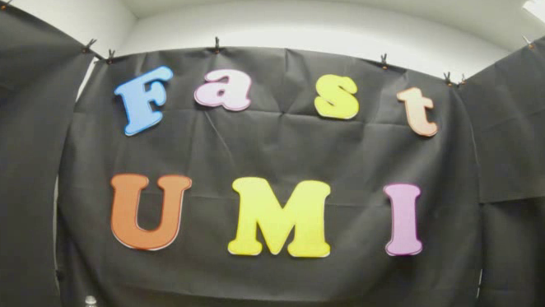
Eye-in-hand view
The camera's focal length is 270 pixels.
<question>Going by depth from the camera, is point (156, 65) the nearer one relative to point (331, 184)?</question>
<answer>No</answer>
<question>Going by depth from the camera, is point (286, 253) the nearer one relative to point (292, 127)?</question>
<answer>Yes</answer>
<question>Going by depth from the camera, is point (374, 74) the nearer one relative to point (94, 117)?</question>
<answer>No</answer>
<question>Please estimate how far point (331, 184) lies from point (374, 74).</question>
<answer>73.8 centimetres or so.</answer>
